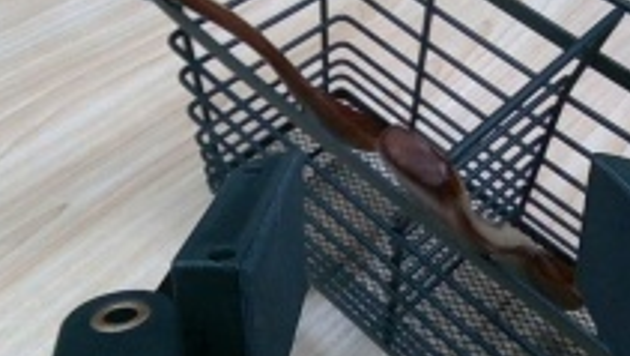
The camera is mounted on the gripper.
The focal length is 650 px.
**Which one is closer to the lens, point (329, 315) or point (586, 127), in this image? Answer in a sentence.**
Of point (329, 315) and point (586, 127), nearest the camera position is point (329, 315).

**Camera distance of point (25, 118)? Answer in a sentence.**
The z-distance from the camera to point (25, 118) is 0.346 metres.

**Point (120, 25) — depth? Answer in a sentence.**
Point (120, 25) appears at a camera distance of 0.389 metres.

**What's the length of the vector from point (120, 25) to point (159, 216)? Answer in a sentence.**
The vector from point (120, 25) to point (159, 216) has a length of 0.140 metres.

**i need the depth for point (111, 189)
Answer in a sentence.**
From where the picture was taken, point (111, 189) is about 0.317 metres away.

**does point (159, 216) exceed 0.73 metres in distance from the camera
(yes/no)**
no

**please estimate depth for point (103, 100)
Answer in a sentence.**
Along the camera's viewing axis, point (103, 100) is 0.353 metres out.

